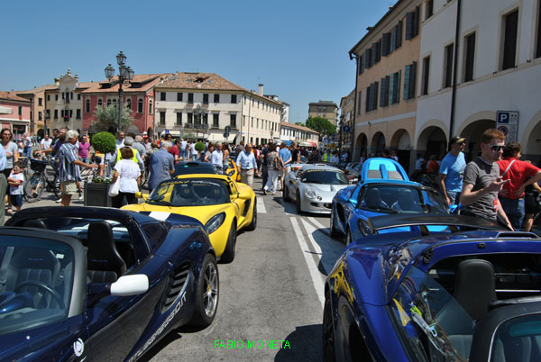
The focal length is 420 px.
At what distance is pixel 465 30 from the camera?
658 inches

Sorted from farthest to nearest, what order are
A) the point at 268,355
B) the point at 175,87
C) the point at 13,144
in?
the point at 175,87
the point at 13,144
the point at 268,355

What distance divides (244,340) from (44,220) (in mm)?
2129

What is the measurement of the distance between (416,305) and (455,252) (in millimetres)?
462

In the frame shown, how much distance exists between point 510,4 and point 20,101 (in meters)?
70.5

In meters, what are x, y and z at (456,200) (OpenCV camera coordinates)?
(3.24, 0.34, 7.37)

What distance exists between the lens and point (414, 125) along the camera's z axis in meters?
21.8

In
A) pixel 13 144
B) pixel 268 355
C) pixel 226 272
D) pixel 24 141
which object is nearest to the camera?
pixel 268 355

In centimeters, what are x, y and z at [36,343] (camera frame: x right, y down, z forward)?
(-109, 76, 197)

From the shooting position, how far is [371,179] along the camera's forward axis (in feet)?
24.5

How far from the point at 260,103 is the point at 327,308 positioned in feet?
250

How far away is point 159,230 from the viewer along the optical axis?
3.66 metres

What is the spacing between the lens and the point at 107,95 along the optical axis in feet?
229

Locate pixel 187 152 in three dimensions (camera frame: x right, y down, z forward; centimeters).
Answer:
(-415, -143, 2134)

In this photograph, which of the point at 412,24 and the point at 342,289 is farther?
the point at 412,24

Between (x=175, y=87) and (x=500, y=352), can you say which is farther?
(x=175, y=87)

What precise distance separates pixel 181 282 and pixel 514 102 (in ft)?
44.0

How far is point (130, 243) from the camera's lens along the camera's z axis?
3510mm

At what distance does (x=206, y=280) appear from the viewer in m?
4.05

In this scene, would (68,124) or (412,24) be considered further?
(68,124)

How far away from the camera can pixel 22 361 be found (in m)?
1.84

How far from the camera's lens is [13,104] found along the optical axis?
64.4 m

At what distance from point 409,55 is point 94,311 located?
23.2 metres
